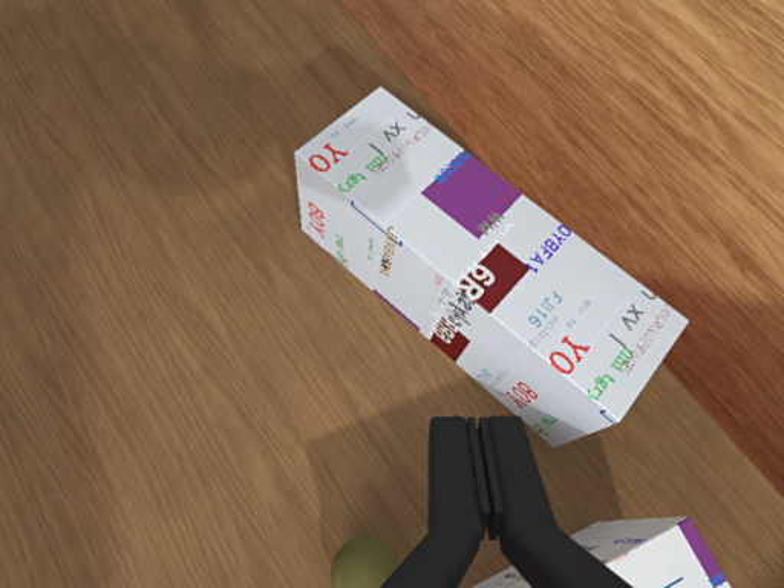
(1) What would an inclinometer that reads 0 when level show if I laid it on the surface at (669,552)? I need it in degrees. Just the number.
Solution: 0
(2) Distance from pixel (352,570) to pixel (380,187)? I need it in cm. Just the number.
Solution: 22.3
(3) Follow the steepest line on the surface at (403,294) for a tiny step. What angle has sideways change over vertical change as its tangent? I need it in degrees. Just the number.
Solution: 0
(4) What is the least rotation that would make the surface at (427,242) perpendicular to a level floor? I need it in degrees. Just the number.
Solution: 90
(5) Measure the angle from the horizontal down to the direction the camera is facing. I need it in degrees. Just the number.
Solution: 65
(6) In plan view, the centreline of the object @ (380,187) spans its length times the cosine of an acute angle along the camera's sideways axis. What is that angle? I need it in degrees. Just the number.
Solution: 42
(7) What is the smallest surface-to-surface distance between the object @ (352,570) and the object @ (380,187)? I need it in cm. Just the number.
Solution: 12.4
